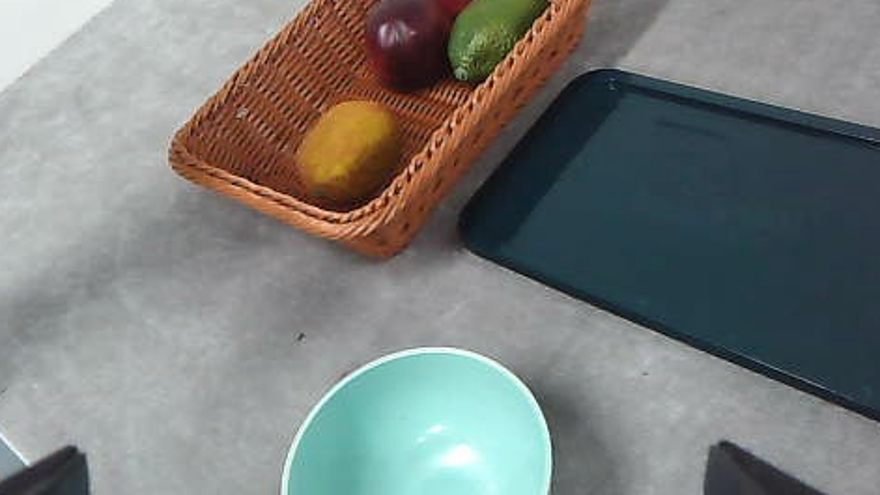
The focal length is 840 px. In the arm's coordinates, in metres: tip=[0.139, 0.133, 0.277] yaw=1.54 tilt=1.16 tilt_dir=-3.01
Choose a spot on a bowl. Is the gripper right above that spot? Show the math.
Bowl: pixel (419, 477)
Spot straight below the gripper: below the picture
Gap right in the picture ≈ -0.077 m
Gap up in the picture ≈ 0.145 m
Picture right, in the arm's axes = (cos(yaw), sin(yaw)) = (cos(1.54), sin(1.54)) = (0.031, 1.000)
Picture up, in the arm's axes = (-sin(yaw), cos(yaw)) = (-1.000, 0.031)
Move = gap right × picture right + gap up × picture up = -0.077 × (0.031, 1.000) + 0.145 × (-1.000, 0.031) = (-0.147, -0.073) m
Target = tip + move = (0.139, 0.133) + (-0.147, -0.073) = (-0.008, 0.060) m
Length of the move = √((-0.147)² + (-0.073)²) = 0.164 m
Lined up (within 0.02 m)? 0.164 ≥ 0.02, so no
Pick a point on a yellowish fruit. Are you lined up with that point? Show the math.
Yellowish fruit: pixel (350, 150)
Spot straight below the gripper: below the picture
Gap right in the picture ≈ -0.100 m
Gap up in the picture ≈ 0.339 m
Picture right, in the arm's axes = (cos(yaw), sin(yaw)) = (cos(1.54), sin(1.54)) = (0.031, 1.000)
Picture up, in the arm's axes = (-sin(yaw), cos(yaw)) = (-1.000, 0.031)
Move = gap right × picture right + gap up × picture up = -0.100 × (0.031, 1.000) + 0.339 × (-1.000, 0.031) = (-0.342, -0.089) m
Target = tip + move = (0.139, 0.133) + (-0.342, -0.089) = (-0.203, 0.044) m
Length of the move = √((-0.342)² + (-0.089)²) = 0.353 m
Lined up (within 0.02 m)? 0.353 ≥ 0.02, so no
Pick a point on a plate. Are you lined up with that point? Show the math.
Plate: pixel (737, 232)
Spot straight below the gripper: below the picture
Gap right in the picture ≈ 0.100 m
Gap up in the picture ≈ 0.259 m
Picture right, in the arm's axes = (cos(yaw), sin(yaw)) = (cos(1.54), sin(1.54)) = (0.031, 1.000)
Picture up, in the arm's axes = (-sin(yaw), cos(yaw)) = (-1.000, 0.031)
Move = gap right × picture right + gap up × picture up = 0.100 × (0.031, 1.000) + 0.259 × (-1.000, 0.031) = (-0.256, 0.108) m
Target = tip + move = (0.139, 0.133) + (-0.256, 0.108) = (-0.117, 0.241) m
Length of the move = √((-0.256)² + 0.108²) = 0.278 m
Lined up (within 0.02 m)? 0.278 ≥ 0.02, so no
